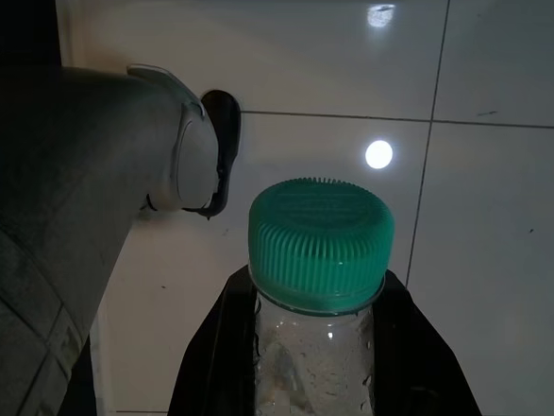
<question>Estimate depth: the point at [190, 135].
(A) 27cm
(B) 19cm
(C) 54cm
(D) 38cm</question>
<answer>A</answer>
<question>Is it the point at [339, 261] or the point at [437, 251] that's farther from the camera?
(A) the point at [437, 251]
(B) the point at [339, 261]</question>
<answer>A</answer>
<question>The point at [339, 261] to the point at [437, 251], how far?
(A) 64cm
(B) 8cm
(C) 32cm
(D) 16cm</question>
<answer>A</answer>
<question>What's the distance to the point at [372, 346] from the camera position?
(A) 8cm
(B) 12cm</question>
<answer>A</answer>
